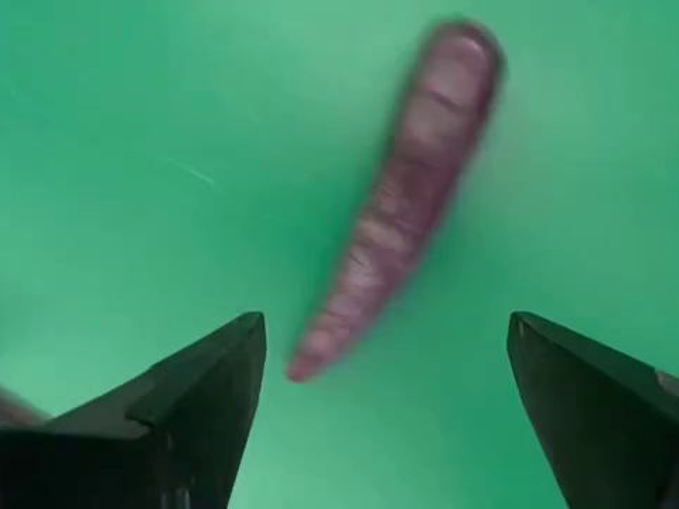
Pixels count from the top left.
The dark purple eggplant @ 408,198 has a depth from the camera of 18.1 cm.
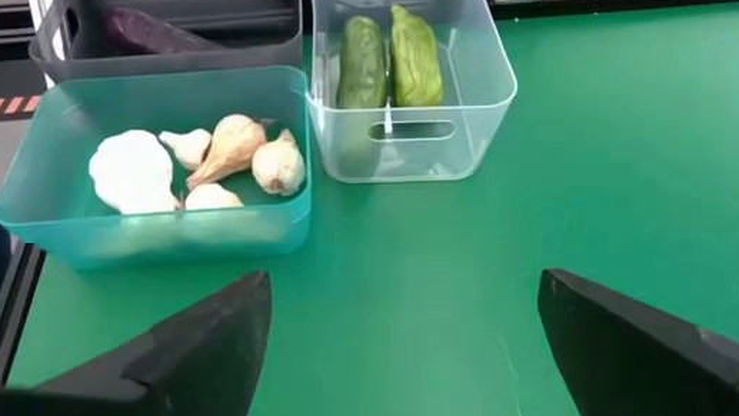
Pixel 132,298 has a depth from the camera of 30.9 cm.
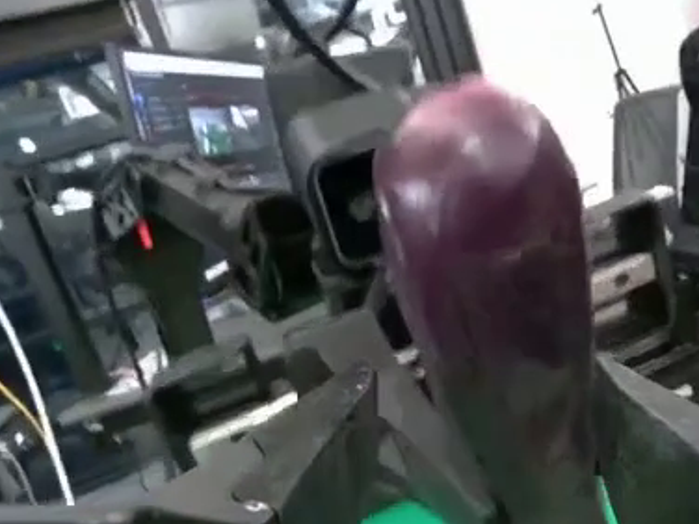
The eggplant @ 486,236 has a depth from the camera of 10.0 cm.
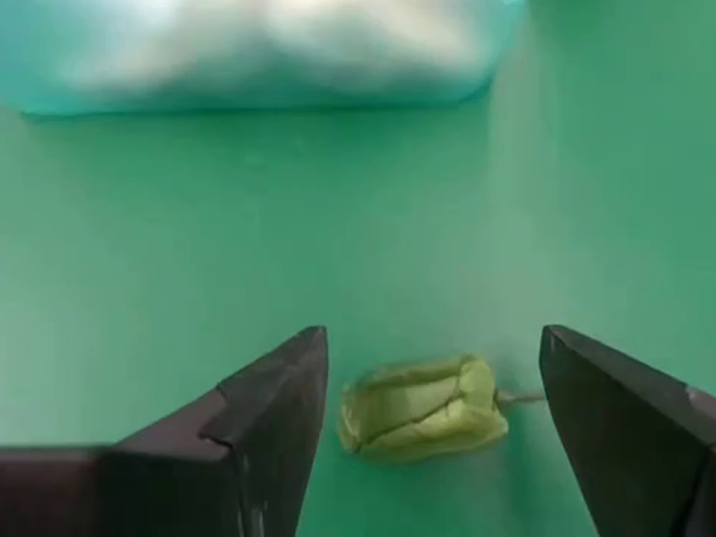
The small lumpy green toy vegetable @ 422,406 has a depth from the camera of 11.5 cm.
